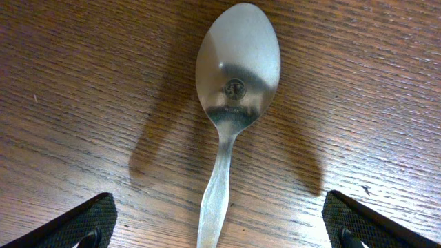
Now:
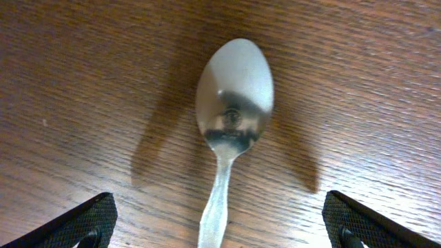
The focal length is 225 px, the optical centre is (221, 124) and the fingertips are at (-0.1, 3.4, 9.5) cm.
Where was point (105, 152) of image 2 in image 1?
[101, 131]
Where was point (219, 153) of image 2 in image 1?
[221, 128]
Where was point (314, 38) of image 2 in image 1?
[326, 2]
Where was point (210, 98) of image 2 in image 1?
[211, 69]
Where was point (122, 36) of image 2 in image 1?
[115, 1]
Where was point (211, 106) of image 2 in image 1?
[213, 78]
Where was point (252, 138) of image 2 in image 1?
[256, 111]
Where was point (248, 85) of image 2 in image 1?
[252, 54]
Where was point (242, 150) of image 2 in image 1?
[245, 125]
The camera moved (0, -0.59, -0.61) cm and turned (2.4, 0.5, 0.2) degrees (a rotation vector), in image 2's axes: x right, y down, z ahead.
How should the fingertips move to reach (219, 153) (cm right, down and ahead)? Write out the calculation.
In image 1: (221, 128)
Lens distortion: small
With the camera's turn undone = (221, 128) rotated by (-2.4, -0.5, -0.2) degrees = (219, 137)
Shift in y = 137 − 153 = -16 px
Pixels from centre = 137 − 124 = 13 px
Depth = (focal length × move down − pixels from centre × move ahead) / shift = (225 × (-0.59) − 13 × (-0.61)) / (-16) = (-132.75 − (-7.93)) / (-16) = -124.82 / (-16) = 7.8 cm
Right of the camera = (x − centre x) × depth / focal length = (219 − 221) × 7.8 / 225 = -0.1 cm
Down from the camera = (y − centre y) × depth / focal length = (153 − 124) × 7.8 / 225 = 1.0 cm
Offset = (right, down, depth) − fingertips = (-0.1, 1.0, 7.8) − (-0.1, 3.4, 9.5) = (0.0, -2.4, -1.7) cm
Between the fingers? no
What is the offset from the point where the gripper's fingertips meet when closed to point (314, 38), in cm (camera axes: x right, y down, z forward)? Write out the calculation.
In image 1: (326, 2)
Lens distortion: small
With the camera's turn undone = (326, 2) rotated by (-2.4, -0.5, -0.2) degrees = (321, 14)
Shift in y = 14 − 38 = -24 px
Pixels from centre = 14 − 124 = -110 px
Depth = (focal length × move down − pixels from centre × move ahead) / shift = (225 × (-0.59) − (-110) × (-0.61)) / (-24) = (-132.75 − 67.1) / (-24) = -199.85 / (-24) = 8.3 cm
Right of the camera = (x − centre x) × depth / focal length = (314 − 221) × 8.3 / 225 = 3.4 cm
Down from the camera = (y − centre y) × depth / focal length = (38 − 124) × 8.3 / 225 = -3.2 cm
Offset = (right, down, depth) − fingertips = (3.4, -3.2, 8.3) − (-0.1, 3.4, 9.5) = (3.5, -6.6, -1.2) cm
Between the fingers? no
